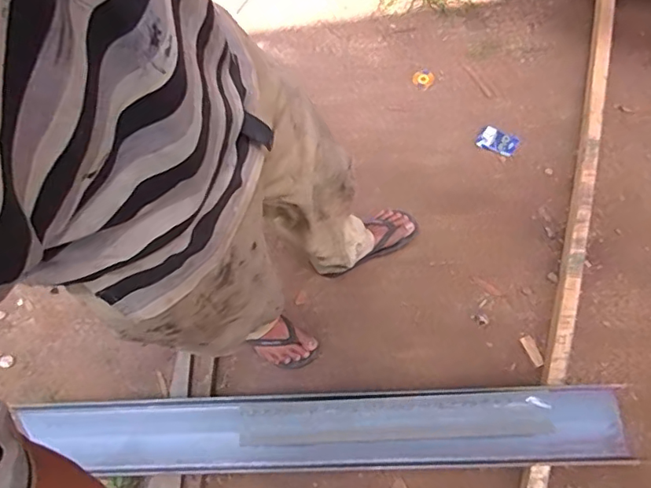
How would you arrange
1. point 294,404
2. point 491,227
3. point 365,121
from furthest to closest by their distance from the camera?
point 365,121
point 491,227
point 294,404

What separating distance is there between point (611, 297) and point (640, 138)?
1.551 feet

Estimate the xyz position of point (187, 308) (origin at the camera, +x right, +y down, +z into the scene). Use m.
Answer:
(-0.151, 0.070, 0.588)

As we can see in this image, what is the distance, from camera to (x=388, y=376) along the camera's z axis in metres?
1.246

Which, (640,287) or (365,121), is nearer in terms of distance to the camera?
(640,287)

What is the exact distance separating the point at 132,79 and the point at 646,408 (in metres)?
1.295

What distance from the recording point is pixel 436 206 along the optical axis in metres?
1.409

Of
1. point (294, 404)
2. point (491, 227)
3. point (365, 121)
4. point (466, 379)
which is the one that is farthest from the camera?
point (365, 121)

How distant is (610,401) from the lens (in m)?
1.123

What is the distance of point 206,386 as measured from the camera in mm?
1255

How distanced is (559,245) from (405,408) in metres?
0.630

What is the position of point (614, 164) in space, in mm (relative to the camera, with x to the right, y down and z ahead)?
(772, -213, 1432)

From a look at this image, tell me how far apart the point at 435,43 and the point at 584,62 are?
42.4cm

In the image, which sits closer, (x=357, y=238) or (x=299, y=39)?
(x=357, y=238)

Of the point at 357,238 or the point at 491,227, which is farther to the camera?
the point at 491,227

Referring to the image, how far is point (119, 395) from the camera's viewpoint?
4.153 feet

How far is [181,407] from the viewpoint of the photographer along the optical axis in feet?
3.846

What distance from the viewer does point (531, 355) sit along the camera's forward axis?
4.096ft

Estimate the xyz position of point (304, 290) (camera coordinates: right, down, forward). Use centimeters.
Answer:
(-5.2, 11.8, 134.9)

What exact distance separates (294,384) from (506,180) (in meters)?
0.763

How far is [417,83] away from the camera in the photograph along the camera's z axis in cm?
155.8

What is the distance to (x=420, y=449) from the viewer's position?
1.063m

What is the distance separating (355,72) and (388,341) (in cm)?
80.8
